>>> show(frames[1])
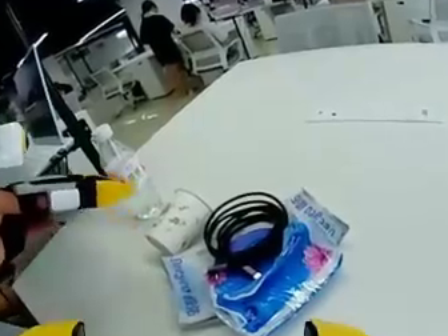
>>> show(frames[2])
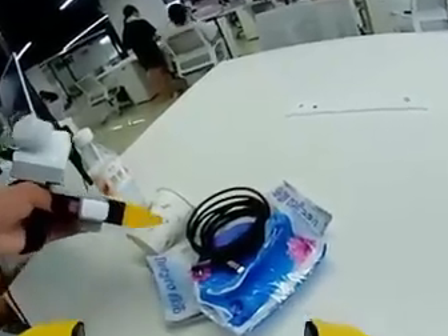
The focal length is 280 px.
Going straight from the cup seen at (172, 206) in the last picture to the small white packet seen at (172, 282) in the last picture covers 101 millimeters.
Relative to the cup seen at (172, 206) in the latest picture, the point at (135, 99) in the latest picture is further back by 4069 millimeters.
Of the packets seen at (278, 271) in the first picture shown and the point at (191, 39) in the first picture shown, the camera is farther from the point at (191, 39) in the first picture shown.
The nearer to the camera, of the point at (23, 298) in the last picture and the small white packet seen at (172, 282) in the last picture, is the small white packet seen at (172, 282) in the last picture.
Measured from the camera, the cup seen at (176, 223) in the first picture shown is 353 millimeters away.
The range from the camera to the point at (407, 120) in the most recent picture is 411 millimeters.
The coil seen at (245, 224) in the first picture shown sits 366 millimeters from the camera.
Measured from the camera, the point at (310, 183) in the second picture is 383 millimeters away.
